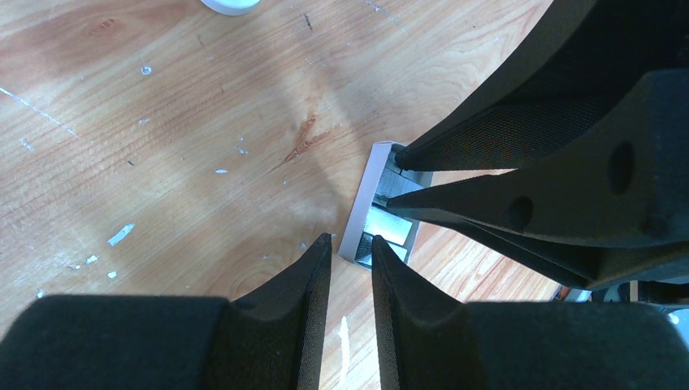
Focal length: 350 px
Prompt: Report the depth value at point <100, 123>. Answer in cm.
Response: Roughly 10.8 cm.

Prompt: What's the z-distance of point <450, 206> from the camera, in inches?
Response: Its depth is about 4.4 in.

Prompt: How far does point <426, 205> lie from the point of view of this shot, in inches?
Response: 4.9 in or so.

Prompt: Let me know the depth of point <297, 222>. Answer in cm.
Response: Looks like 14.7 cm.

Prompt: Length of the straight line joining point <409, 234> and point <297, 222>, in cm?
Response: Estimated: 5.2 cm.

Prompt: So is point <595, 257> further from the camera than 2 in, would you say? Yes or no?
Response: yes

